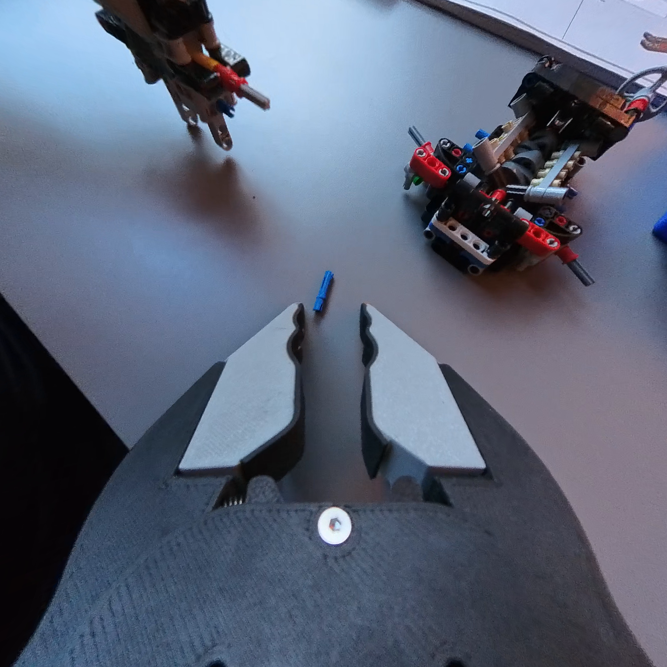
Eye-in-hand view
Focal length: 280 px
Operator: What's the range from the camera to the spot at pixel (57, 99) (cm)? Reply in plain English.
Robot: Roughly 18.1 centimetres.
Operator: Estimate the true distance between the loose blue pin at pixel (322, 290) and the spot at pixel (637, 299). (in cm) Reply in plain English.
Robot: Roughly 18.2 centimetres in a straight line.
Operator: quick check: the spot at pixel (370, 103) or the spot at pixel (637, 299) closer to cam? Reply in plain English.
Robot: Closer: the spot at pixel (637, 299)
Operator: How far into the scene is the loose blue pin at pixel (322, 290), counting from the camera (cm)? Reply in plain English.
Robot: 15.2 centimetres or so.
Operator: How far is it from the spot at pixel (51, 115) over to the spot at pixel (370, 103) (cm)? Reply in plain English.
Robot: That's roughly 20.5 centimetres.
